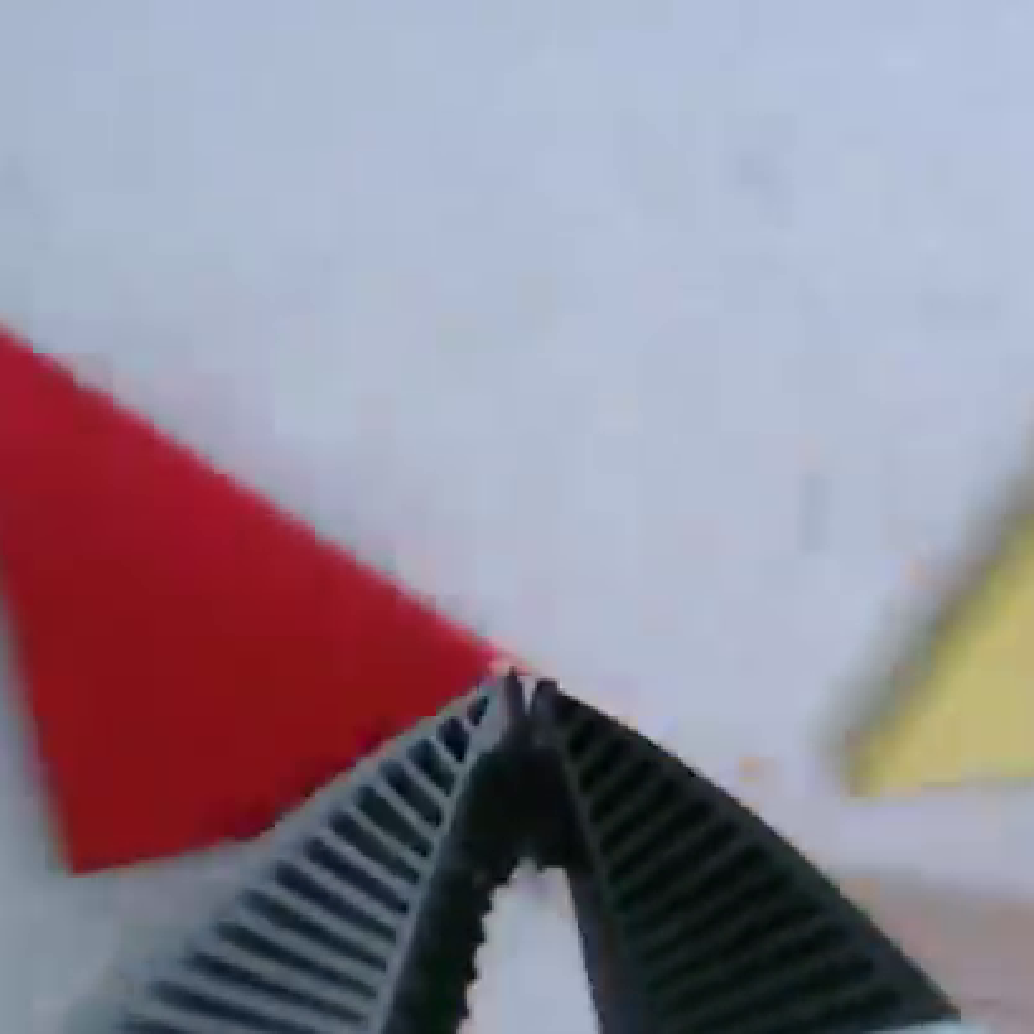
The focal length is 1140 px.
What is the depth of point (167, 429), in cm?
14.0
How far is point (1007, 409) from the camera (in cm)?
15.7
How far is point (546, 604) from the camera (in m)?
0.145
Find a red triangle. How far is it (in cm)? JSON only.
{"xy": [172, 619], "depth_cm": 13.4}
